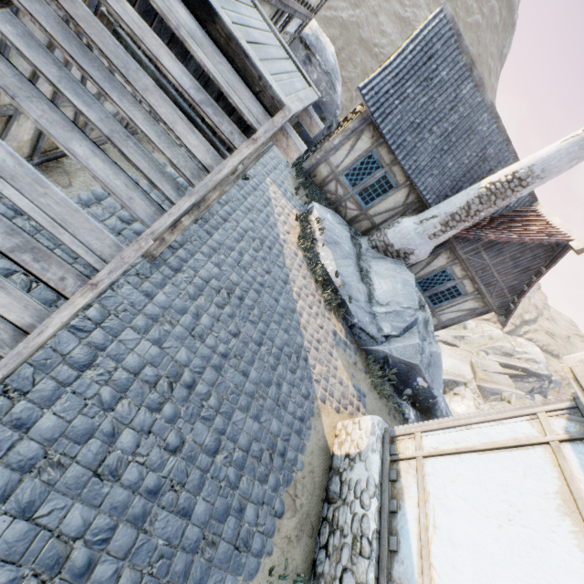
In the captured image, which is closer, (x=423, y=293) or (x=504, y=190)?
(x=504, y=190)

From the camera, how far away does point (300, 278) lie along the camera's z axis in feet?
25.2

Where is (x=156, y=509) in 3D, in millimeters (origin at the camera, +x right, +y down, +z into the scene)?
(-1509, 2424, 3252)

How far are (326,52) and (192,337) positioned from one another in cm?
1241

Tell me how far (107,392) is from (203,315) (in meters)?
1.79

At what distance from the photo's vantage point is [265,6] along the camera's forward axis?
18.3ft

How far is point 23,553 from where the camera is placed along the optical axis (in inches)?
96.3

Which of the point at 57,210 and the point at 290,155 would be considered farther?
the point at 290,155

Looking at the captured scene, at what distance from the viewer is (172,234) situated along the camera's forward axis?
163 inches

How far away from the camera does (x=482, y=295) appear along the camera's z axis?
11492mm

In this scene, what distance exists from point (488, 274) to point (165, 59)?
1189 cm

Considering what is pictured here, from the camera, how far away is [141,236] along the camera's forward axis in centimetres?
224

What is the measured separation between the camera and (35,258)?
2014 mm

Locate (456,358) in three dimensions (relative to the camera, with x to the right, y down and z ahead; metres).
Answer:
(18.61, 7.48, 33.00)

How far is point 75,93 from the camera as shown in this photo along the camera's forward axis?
2.10m

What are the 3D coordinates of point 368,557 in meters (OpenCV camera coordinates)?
(1.04, 3.63, 4.00)

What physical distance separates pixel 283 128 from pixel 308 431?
16.4 feet

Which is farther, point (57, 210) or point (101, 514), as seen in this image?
point (101, 514)

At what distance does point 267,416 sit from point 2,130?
4.97 m

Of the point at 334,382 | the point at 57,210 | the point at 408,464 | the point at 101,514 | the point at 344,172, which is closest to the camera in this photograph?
the point at 57,210

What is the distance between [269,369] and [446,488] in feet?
10.6

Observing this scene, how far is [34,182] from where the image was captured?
6.59ft

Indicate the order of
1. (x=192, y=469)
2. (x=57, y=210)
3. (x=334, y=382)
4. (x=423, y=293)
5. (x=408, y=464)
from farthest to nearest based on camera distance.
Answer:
(x=423, y=293) → (x=334, y=382) → (x=408, y=464) → (x=192, y=469) → (x=57, y=210)
